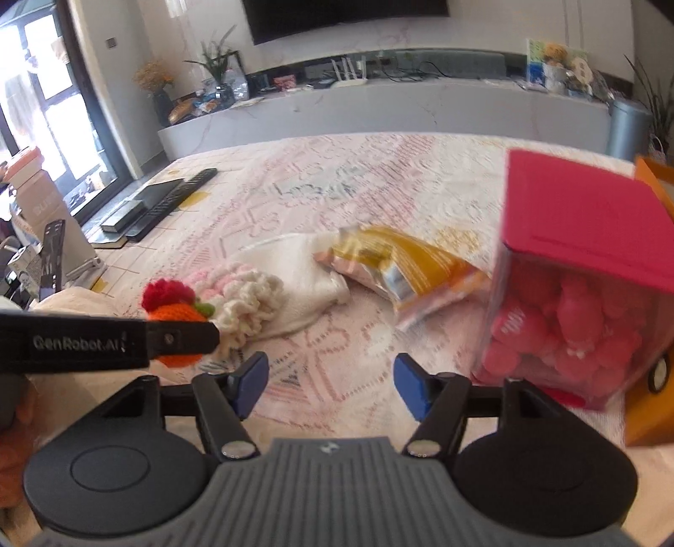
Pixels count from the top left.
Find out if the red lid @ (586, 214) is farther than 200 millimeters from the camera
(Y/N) N
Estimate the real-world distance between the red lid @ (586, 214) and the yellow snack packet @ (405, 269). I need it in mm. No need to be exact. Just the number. 129
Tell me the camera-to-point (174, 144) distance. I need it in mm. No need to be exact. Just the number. 2123
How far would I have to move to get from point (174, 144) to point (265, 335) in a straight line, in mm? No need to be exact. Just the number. 2523
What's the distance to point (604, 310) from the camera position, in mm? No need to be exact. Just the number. 109
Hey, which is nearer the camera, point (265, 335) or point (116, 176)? point (265, 335)
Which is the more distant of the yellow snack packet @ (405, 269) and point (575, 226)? yellow snack packet @ (405, 269)
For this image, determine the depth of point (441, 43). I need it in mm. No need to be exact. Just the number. 1268
